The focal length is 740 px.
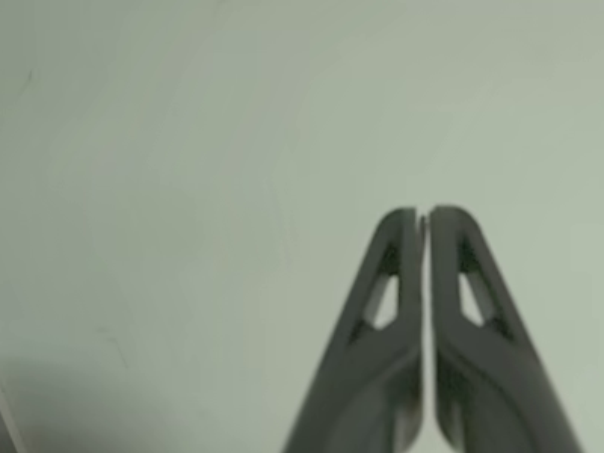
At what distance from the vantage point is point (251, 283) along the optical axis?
0.723m

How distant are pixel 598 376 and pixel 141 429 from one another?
1.639 ft

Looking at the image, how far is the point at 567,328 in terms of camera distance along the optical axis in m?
0.707

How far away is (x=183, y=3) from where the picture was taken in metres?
0.571

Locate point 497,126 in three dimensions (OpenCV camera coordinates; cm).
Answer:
(16.2, -8.4, 59.6)

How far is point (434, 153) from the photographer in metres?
0.617

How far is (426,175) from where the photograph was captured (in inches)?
24.80

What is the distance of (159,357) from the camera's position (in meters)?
0.795

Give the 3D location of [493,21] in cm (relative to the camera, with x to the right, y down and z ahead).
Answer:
(14.6, -15.8, 54.5)

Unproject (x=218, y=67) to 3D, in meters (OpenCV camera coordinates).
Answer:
(-0.067, -0.129, 0.598)

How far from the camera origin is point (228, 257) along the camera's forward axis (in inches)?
27.83

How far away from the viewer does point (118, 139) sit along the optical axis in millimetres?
650

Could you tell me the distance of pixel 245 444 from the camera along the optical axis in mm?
856

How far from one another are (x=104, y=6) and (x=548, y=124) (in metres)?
0.366
